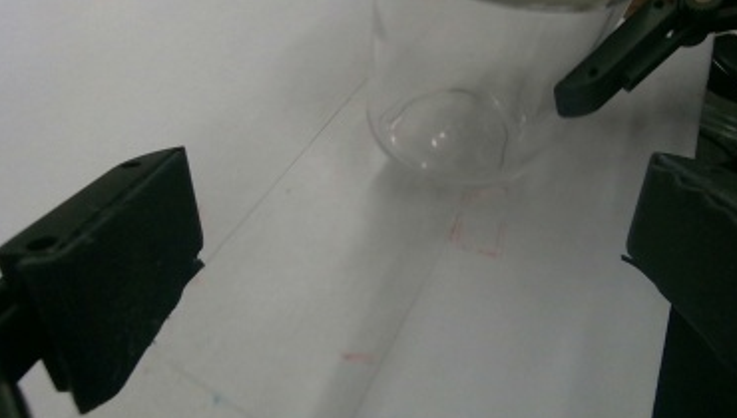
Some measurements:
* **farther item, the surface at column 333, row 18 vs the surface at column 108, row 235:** The surface at column 333, row 18
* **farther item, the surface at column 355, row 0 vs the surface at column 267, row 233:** The surface at column 355, row 0
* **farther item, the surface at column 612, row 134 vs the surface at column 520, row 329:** The surface at column 612, row 134
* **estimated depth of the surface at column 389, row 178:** 23.3 centimeters
